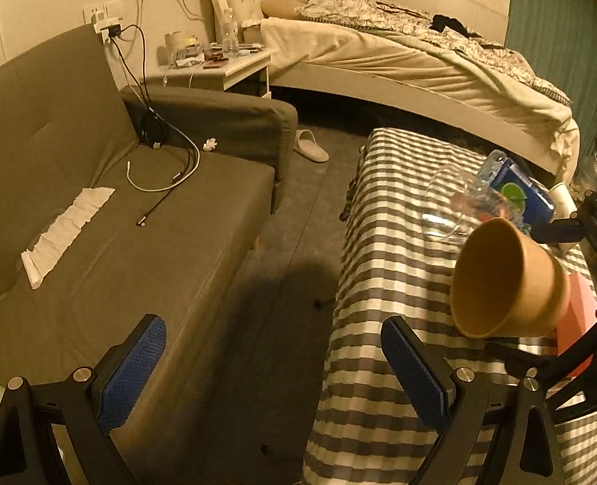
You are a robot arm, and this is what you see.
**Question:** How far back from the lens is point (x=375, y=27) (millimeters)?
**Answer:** 950

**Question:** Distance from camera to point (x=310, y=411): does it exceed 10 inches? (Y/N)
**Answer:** Y

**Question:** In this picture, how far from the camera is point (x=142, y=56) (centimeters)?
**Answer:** 72.9

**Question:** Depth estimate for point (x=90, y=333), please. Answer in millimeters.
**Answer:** 342

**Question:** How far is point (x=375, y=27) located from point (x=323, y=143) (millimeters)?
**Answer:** 678

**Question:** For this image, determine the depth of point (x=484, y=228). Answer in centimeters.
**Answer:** 17.0

